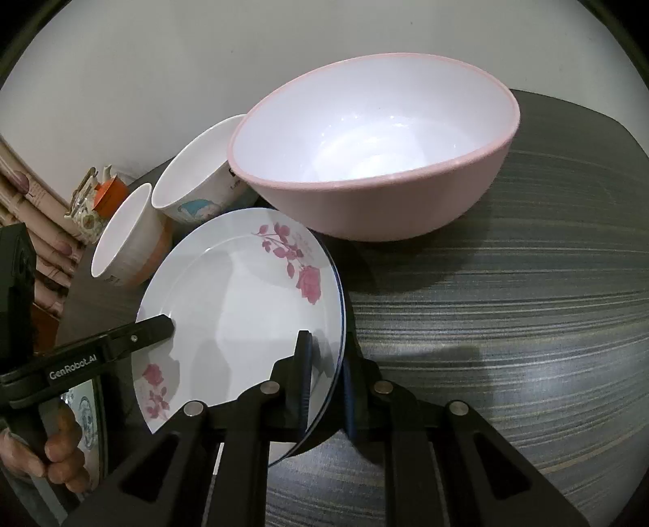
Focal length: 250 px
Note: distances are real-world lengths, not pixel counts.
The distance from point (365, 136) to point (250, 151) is 8.6 centimetres.
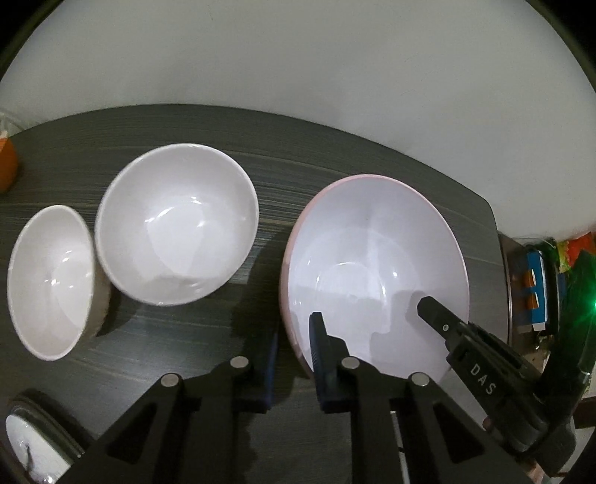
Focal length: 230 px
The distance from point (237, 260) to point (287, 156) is 13.6 centimetres.
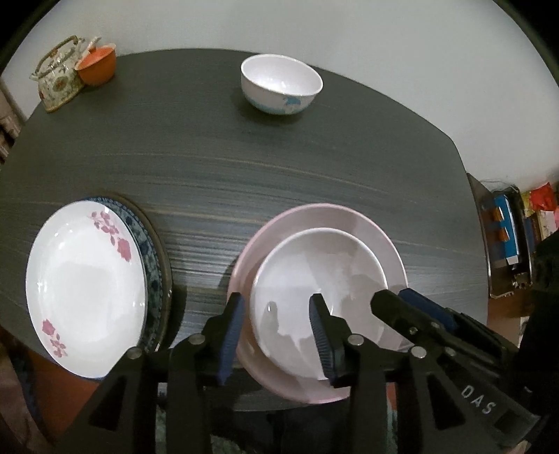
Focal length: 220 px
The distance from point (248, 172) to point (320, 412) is 30.4 centimetres.
